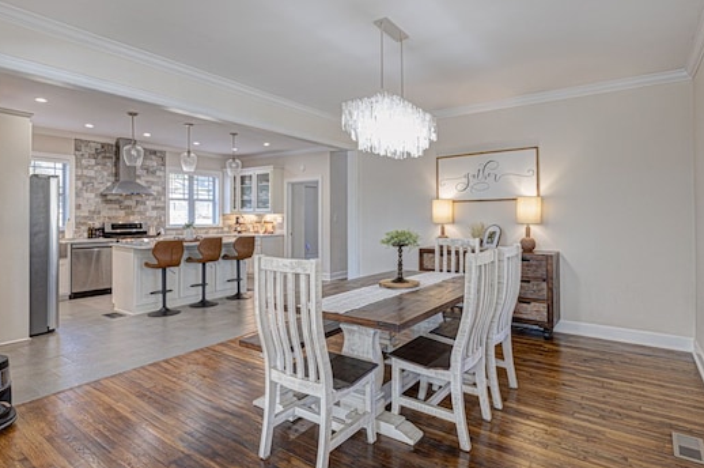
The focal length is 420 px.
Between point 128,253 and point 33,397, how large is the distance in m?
2.68

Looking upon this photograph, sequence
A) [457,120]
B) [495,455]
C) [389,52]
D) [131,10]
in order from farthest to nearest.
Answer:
[457,120] > [389,52] > [131,10] > [495,455]

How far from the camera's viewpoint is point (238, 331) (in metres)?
4.68

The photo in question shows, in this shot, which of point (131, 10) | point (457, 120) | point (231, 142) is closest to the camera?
point (131, 10)

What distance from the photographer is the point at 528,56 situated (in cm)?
348

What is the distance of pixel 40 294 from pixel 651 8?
237 inches

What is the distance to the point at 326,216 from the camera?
804 cm

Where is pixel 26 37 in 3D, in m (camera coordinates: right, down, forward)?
(-2.22, -1.34, 2.78)

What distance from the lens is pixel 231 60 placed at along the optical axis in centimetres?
357

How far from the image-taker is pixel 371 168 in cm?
593

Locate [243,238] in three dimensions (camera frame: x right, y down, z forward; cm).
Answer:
(-161, 6, 627)

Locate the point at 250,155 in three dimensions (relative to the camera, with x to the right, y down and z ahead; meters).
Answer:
(-2.24, -1.73, 9.20)

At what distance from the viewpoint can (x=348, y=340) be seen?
8.93 ft

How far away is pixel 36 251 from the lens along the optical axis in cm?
452

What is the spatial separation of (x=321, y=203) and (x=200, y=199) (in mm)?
2686

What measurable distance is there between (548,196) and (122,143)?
6581 millimetres

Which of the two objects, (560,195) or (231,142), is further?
(231,142)

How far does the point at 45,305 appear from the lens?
4.57 meters

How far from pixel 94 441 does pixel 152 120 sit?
460cm

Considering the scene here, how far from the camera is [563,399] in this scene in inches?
116

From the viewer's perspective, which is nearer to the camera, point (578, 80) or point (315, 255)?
point (578, 80)

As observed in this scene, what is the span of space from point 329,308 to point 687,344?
11.7 feet

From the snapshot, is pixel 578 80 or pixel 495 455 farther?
pixel 578 80
